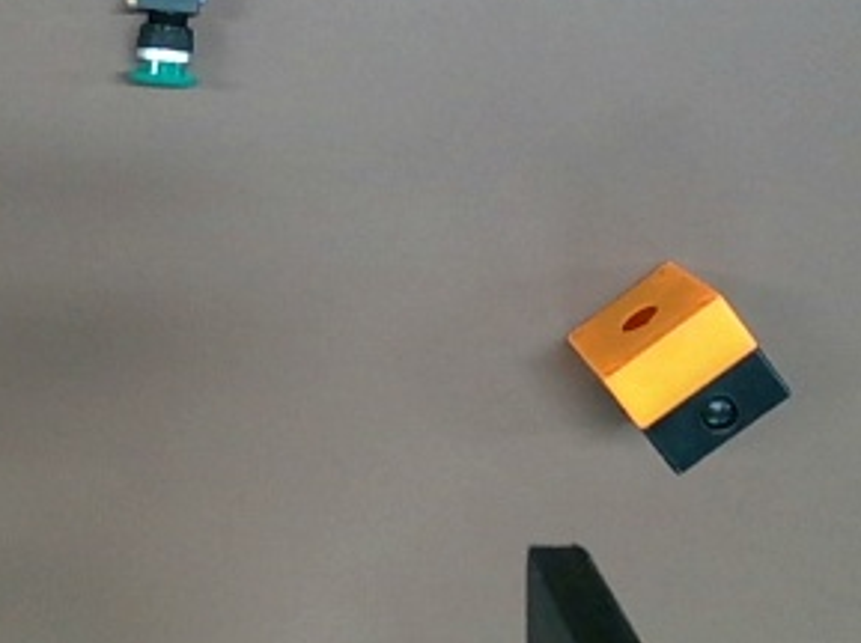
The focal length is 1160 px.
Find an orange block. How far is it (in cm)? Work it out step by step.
Pixel: (665, 337)
Edge pixels: (606, 382), (721, 297)
Span in the image = √((721 - 606)² + (382 - 297)²) = 143 px
Real span ≈ 7.0 cm
Depth = focal length · real span / span in the image = 1160 · 7.0 / 143 = 56.8 cm
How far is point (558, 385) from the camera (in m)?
0.65
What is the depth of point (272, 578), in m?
0.67
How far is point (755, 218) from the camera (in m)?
0.64
